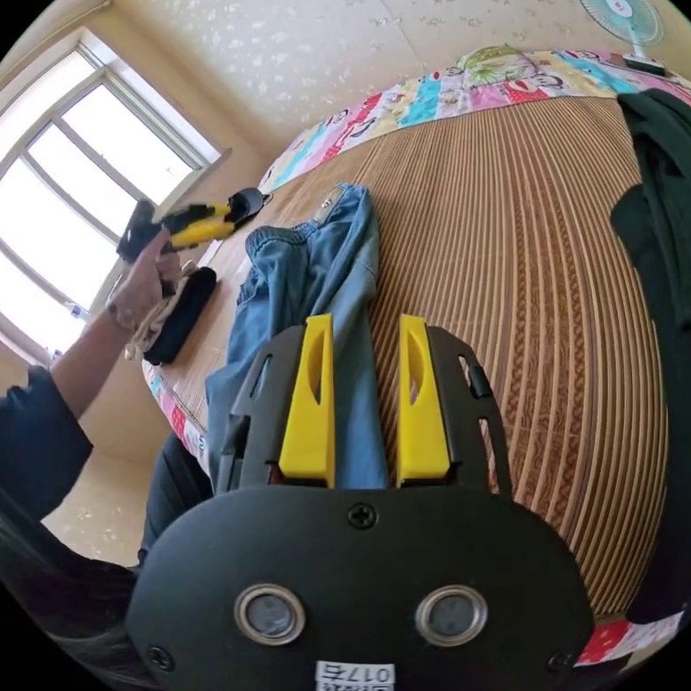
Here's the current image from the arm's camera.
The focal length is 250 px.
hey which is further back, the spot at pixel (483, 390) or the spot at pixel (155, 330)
The spot at pixel (155, 330).

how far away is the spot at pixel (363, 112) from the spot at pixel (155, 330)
114.2 cm.

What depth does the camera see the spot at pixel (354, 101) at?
93.9 cm.

